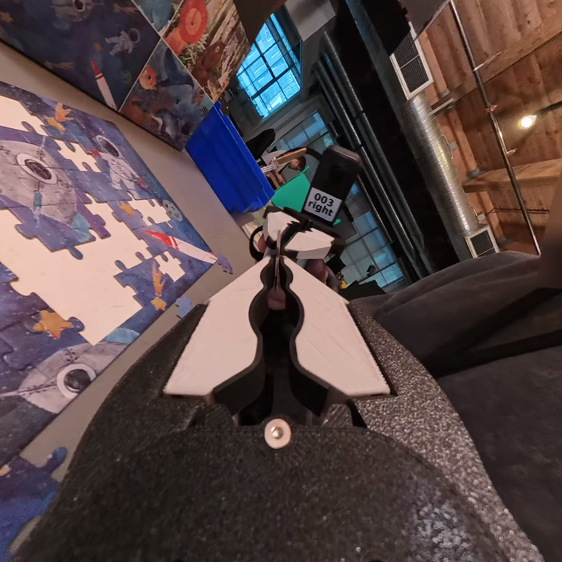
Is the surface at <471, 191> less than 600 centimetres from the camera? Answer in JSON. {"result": true}
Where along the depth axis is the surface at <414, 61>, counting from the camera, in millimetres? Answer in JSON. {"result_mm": 2771}
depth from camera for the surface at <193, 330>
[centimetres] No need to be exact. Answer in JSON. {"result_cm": 8}
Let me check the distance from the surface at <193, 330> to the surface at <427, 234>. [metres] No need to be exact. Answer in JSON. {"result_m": 5.39}
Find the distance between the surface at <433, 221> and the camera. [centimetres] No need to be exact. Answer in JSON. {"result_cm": 426}
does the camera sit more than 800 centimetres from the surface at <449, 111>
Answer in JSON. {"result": false}
